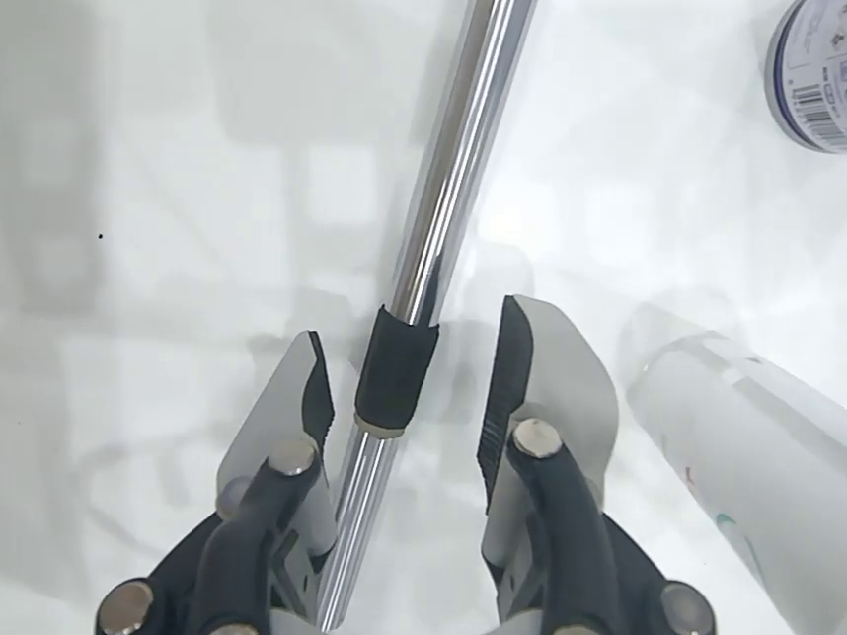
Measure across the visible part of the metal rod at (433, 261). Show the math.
True size ≈ 1.6 cm
Opposite edges: (399, 251), (453, 267)
Size in the image = √((453 - 399)² + (267 - 251)²) = 56 px
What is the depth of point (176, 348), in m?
0.16
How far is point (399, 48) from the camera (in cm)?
12.5
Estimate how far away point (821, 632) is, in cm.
7.2
